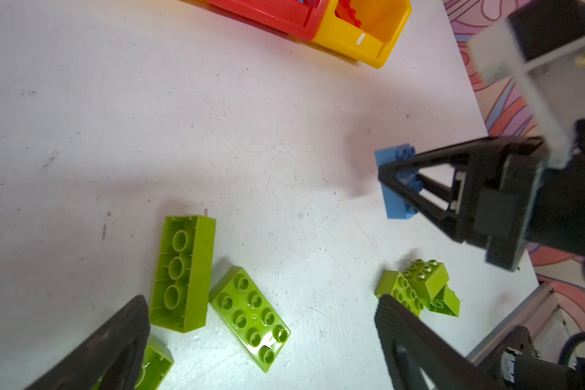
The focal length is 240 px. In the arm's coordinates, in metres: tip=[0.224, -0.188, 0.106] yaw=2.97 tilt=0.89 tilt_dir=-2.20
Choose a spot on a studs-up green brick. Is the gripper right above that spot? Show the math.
Studs-up green brick: pixel (240, 304)
Where the gripper would land: (207, 291)
Error right in the picture ≈ 0.027 m
Error up in the picture ≈ -0.011 m
Picture right, in the arm's axes = (cos(yaw), sin(yaw)) = (cos(2.97), sin(2.97)) = (-0.985, 0.171)
Picture up, in the arm's axes = (-sin(yaw), cos(yaw)) = (-0.171, -0.985)
Move = error right · picture right + error up · picture up = 0.027 · (-0.985, 0.171) + (-0.011) · (-0.171, -0.985) = (-0.025, 0.015) m
Target = tip + move = (0.224, -0.188) + (-0.025, 0.015) = (0.199, -0.173) m
Length of the move = √((-0.025)² + 0.015²) = 0.029 m
Lined up (within 0.02 m)? 0.029 ≥ 0.02, so no
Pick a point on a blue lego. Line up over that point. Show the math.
Blue lego: pixel (398, 210)
Where the gripper would land: (207, 291)
Error right in the picture ≈ 0.173 m
Error up in the picture ≈ 0.058 m
Picture right, in the arm's axes = (cos(yaw), sin(yaw)) = (cos(2.97), sin(2.97)) = (-0.985, 0.171)
Picture up, in the arm's axes = (-sin(yaw), cos(yaw)) = (-0.171, -0.985)
Move = error right · picture right + error up · picture up = 0.173 · (-0.985, 0.171) + 0.058 · (-0.171, -0.985) = (-0.180, -0.028) m
Target = tip + move = (0.224, -0.188) + (-0.180, -0.028) = (0.044, -0.216) m
Length of the move = √((-0.180)² + (-0.028)²) = 0.182 m
Already lined up (within 0.02 m)? 0.182 ≥ 0.02, so no
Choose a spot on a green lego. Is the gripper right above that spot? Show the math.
Green lego: pixel (394, 284)
Where the gripper would land: (207, 291)
Error right in the picture ≈ 0.202 m
Error up in the picture ≈ -0.008 m (as if seen from straight overhead; perspective puts the point's pixel above the landing spot)
Picture right, in the arm's axes = (cos(yaw), sin(yaw)) = (cos(2.97), sin(2.97)) = (-0.985, 0.171)
Picture up, in the arm's axes = (-sin(yaw), cos(yaw)) = (-0.171, -0.985)
Move = error right · picture right + error up · picture up = 0.202 · (-0.985, 0.171) + (-0.008) · (-0.171, -0.985) = (-0.198, 0.042) m
Target = tip + move = (0.224, -0.188) + (-0.198, 0.042) = (0.026, -0.146) m
Length of the move = √((-0.198)² + 0.042²) = 0.202 m
Lined up (within 0.02 m)? 0.202 ≥ 0.02, so no
